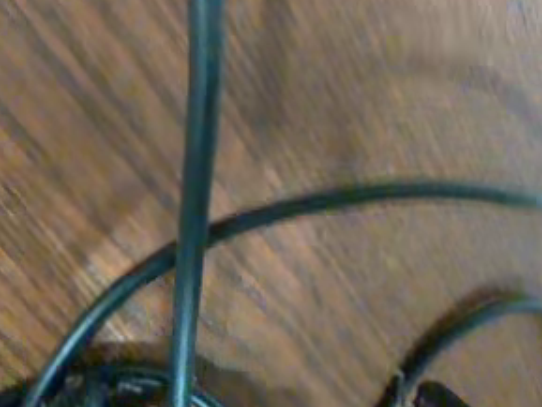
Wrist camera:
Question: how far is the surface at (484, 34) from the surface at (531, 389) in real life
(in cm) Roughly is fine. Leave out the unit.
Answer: 11

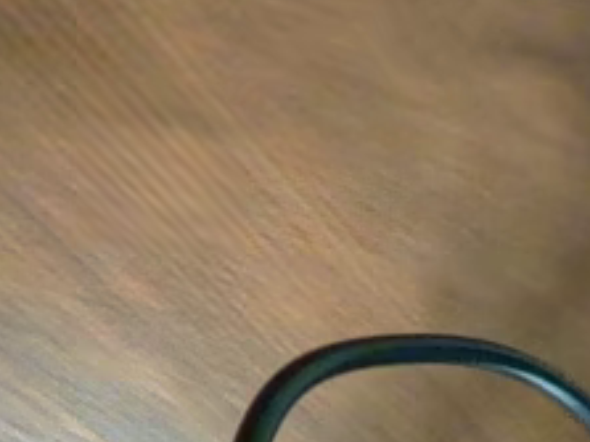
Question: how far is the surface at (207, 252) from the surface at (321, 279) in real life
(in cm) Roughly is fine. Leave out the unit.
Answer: 2

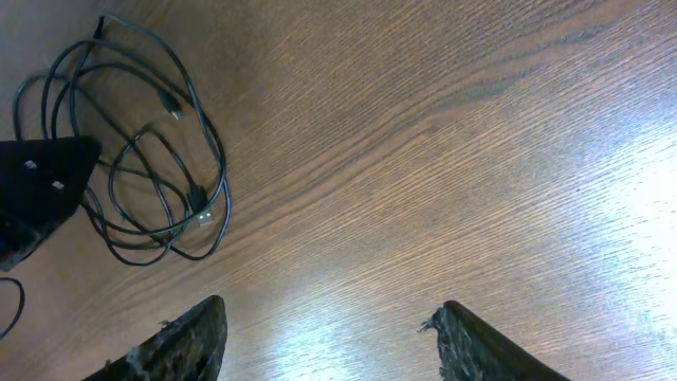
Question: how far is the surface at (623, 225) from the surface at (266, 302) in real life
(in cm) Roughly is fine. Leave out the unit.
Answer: 27

